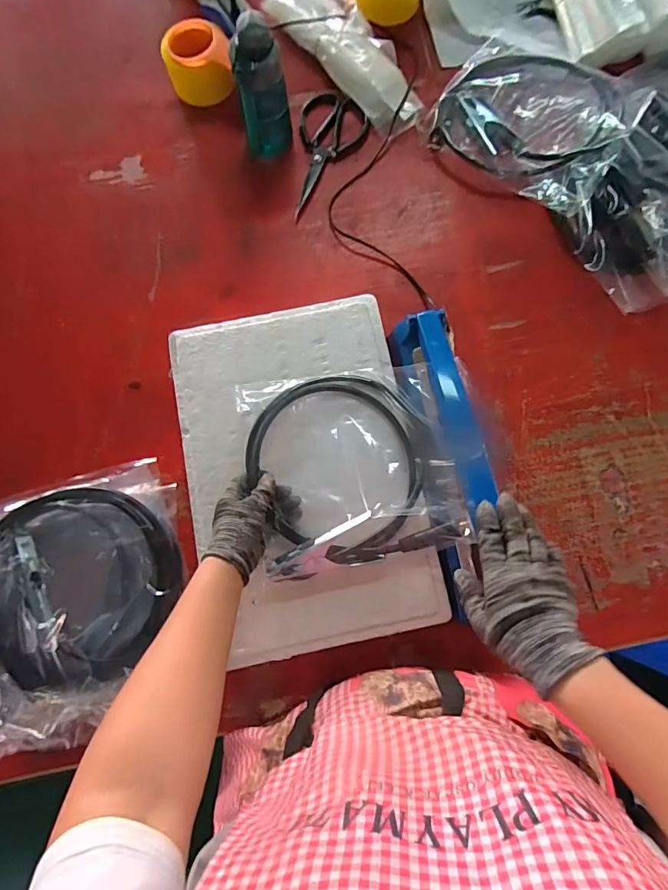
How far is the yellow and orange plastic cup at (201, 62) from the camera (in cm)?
71.4
